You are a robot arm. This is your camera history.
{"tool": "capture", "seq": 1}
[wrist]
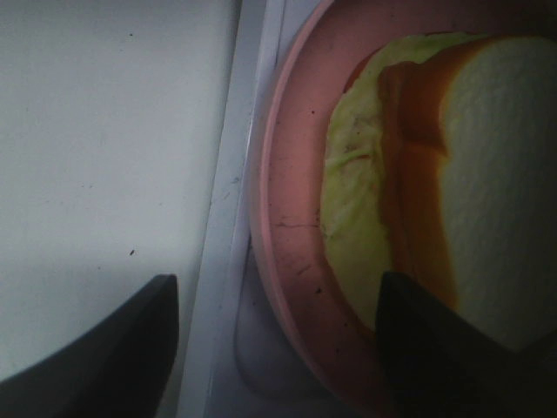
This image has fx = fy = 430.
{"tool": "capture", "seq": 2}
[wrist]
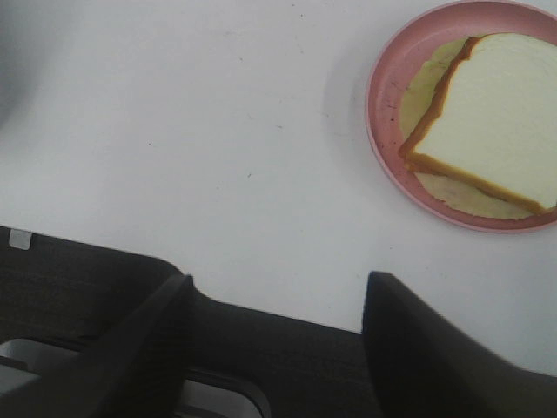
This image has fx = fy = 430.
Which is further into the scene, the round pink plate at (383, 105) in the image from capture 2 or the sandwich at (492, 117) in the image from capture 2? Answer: the round pink plate
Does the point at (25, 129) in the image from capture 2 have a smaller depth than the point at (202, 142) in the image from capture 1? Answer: no
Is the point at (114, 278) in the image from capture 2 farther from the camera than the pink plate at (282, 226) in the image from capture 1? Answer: yes
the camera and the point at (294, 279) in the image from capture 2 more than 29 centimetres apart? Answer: yes
